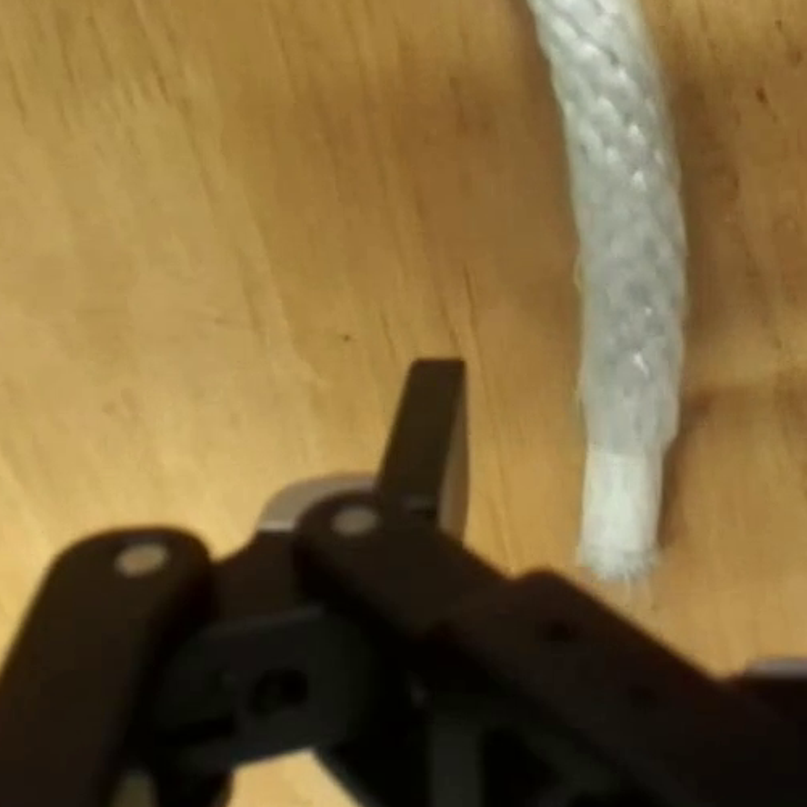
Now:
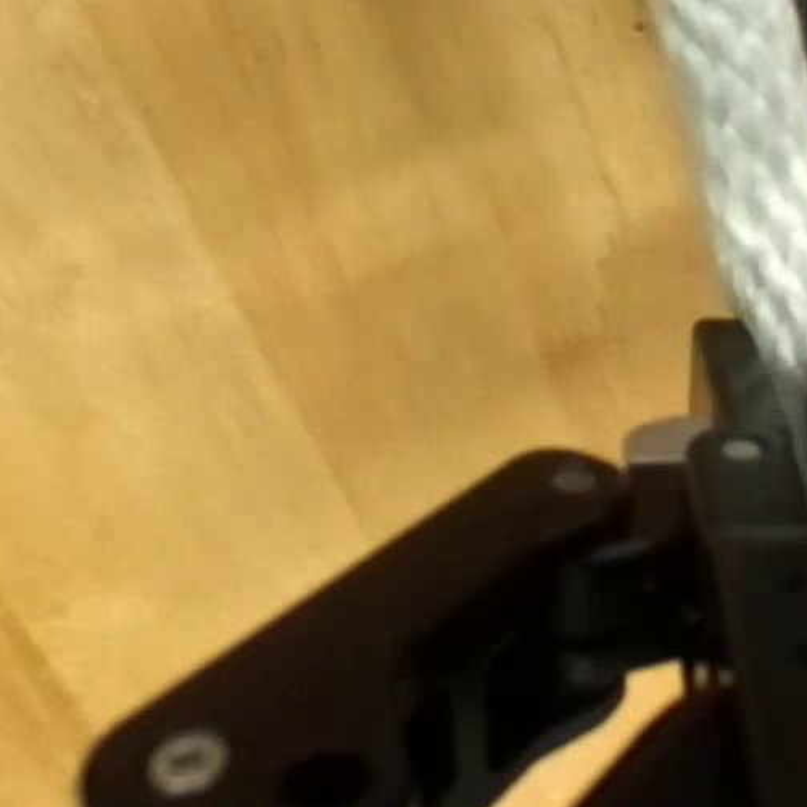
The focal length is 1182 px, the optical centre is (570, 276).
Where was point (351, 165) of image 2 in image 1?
hidden
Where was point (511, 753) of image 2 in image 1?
on the gripper
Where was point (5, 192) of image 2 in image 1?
hidden
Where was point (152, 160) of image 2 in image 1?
hidden
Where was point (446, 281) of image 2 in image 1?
out of view
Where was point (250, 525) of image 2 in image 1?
out of view
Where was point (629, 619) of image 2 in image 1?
on the gripper
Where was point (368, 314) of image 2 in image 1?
out of view
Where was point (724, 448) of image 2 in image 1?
on the gripper
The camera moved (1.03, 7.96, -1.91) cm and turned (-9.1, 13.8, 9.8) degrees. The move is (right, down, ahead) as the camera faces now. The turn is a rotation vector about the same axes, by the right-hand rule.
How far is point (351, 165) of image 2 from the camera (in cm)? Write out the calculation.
Match in image 1: hidden, so can't triangulate
Depth by eye ≈ 25.5 cm
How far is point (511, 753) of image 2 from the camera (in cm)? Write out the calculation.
Match in image 1: it moves with the camera, so can't triangulate
Depth by eye ≈ 11.4 cm
